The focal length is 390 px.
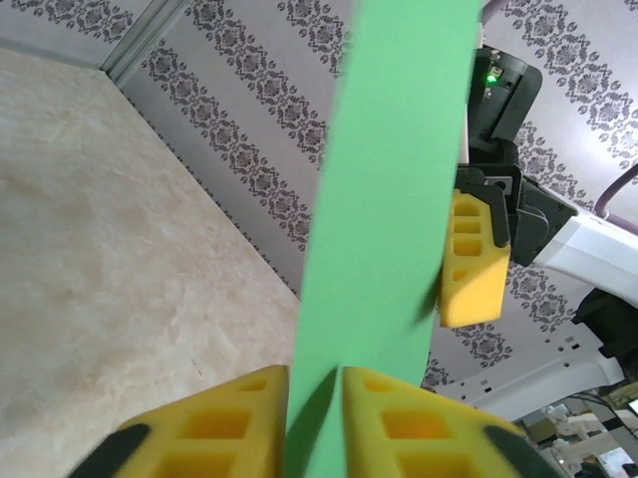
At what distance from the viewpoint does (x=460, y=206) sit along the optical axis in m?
0.175

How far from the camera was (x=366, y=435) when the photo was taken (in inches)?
2.45

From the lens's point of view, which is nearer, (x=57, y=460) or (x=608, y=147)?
(x=57, y=460)

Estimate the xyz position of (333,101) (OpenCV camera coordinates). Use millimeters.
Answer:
(39, -260, 721)

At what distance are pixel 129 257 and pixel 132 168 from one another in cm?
18.4

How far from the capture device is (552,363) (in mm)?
423

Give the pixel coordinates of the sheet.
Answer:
(389, 199)

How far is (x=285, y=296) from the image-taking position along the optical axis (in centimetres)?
70.4

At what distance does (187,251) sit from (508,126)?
0.433 meters

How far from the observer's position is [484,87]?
0.789 feet

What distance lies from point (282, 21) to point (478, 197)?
663 millimetres

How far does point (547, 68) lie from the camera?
2.137 ft

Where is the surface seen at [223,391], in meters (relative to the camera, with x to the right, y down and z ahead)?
(-0.017, 0.029, 0.077)

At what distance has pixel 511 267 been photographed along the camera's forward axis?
73.6 cm

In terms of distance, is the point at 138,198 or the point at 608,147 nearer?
the point at 138,198

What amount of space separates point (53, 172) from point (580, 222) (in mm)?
526

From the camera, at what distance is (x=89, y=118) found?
22.52 inches

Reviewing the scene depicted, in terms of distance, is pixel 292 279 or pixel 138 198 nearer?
pixel 138 198
